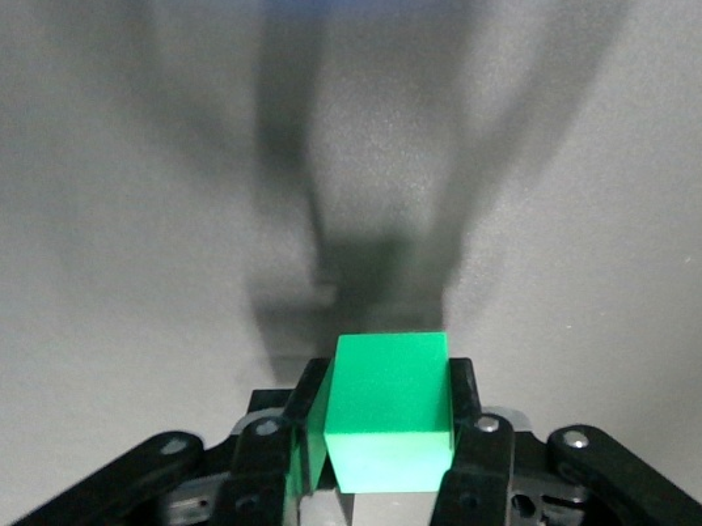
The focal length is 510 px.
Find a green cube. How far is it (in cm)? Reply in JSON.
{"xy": [388, 433], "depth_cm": 13.0}
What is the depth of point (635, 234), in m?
0.165
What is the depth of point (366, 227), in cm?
16.1
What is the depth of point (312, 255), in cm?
16.8
